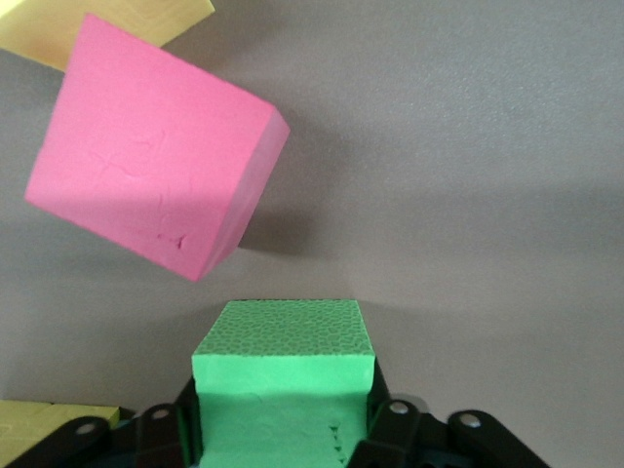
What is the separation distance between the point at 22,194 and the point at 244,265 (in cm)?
10.9

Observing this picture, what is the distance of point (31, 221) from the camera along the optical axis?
17.7 centimetres

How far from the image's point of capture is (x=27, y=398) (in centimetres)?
19.3

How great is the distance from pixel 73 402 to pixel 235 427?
0.124 m

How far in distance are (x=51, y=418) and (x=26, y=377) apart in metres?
0.027

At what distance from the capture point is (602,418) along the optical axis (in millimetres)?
185

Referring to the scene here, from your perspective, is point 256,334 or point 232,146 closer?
point 232,146

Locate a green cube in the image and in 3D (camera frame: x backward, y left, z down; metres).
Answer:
(283,376), at (-0.118, 0.010, 0.044)

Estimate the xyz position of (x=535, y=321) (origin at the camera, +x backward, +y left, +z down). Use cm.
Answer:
(-17.7, -10.5, 4.1)

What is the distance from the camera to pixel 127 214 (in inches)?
4.42

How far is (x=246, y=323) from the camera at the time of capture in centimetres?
14.7

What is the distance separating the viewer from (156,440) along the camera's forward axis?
3.86 inches

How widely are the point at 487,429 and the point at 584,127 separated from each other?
0.136 m

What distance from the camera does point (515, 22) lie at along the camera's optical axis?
0.512 feet

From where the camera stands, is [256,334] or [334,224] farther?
[334,224]

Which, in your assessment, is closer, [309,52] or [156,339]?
[309,52]

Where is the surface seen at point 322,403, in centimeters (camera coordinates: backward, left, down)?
(-11.9, -0.3, 5.3)

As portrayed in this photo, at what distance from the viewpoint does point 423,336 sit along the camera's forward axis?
180 millimetres
